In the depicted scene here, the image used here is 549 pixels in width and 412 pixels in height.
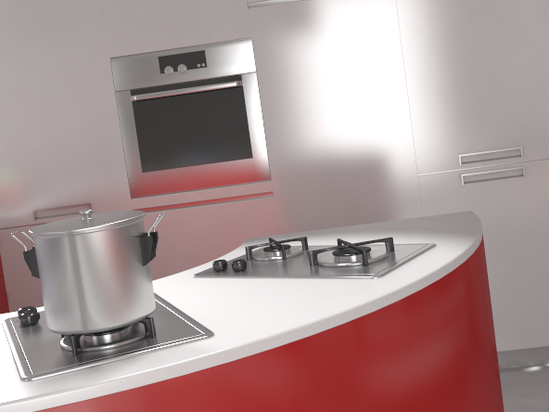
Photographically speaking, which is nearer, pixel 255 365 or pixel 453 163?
pixel 255 365

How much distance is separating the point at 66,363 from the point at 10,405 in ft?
0.47

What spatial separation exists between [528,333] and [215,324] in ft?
7.84

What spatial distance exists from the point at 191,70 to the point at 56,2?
0.64 meters

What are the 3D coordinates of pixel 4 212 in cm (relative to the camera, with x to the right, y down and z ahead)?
(-116, 3, 349)

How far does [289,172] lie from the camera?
3.42m

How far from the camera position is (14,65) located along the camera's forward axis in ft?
11.2

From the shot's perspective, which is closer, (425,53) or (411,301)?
(411,301)

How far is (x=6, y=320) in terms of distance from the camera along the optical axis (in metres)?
1.60

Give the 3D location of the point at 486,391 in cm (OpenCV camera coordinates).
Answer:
(45, 39, 178)

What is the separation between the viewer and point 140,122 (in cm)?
342

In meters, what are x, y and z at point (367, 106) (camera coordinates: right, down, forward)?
(0.38, -0.41, 3.37)

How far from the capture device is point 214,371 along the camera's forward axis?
48.3 inches

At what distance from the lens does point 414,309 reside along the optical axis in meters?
1.50

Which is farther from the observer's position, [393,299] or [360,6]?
[360,6]

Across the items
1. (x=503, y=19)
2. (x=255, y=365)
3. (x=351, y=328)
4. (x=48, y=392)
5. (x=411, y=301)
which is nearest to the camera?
(x=48, y=392)

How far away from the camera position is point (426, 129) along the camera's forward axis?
3370 millimetres

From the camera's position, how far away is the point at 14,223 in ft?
11.5

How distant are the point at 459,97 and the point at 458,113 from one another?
64 millimetres

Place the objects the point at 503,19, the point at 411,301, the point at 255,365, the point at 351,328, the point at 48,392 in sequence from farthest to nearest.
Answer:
the point at 503,19 → the point at 411,301 → the point at 351,328 → the point at 255,365 → the point at 48,392

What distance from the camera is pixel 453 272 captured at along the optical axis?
1.64 m

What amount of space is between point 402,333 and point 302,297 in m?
0.19

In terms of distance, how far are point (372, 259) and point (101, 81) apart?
6.72 feet
